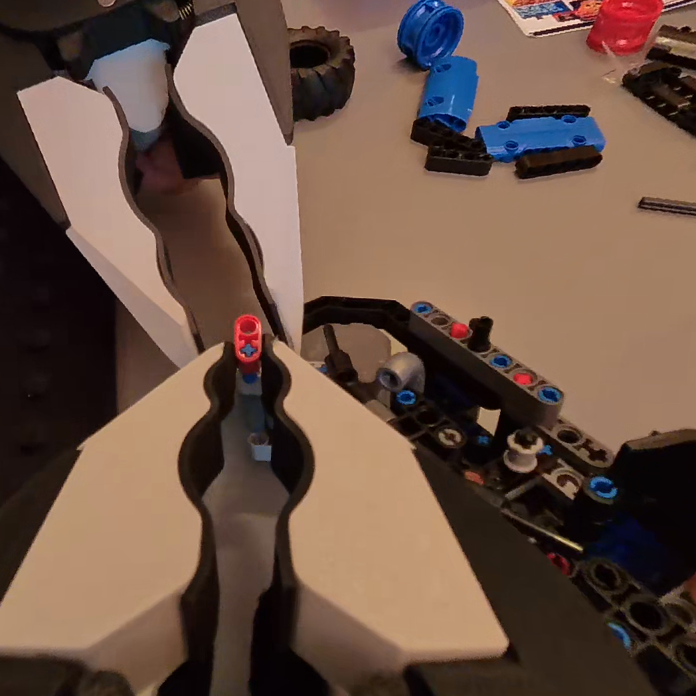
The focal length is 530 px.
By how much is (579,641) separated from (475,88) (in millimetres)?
314

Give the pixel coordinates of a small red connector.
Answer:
[247, 339]

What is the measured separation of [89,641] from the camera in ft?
0.182

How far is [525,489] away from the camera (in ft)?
0.436

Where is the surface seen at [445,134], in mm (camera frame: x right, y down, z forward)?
(44, -106, 303)

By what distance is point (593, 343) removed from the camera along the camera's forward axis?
23.6 cm

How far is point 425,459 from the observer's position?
0.096 m

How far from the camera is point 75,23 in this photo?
14.8 centimetres

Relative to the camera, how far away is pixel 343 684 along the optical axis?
0.231 ft

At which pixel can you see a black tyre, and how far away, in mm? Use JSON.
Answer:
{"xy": [320, 65], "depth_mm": 300}

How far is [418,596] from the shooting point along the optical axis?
0.070 meters

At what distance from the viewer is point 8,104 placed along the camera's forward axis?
14.5 centimetres

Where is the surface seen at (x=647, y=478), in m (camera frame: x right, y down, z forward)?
(0.058, 0.028, 0.119)
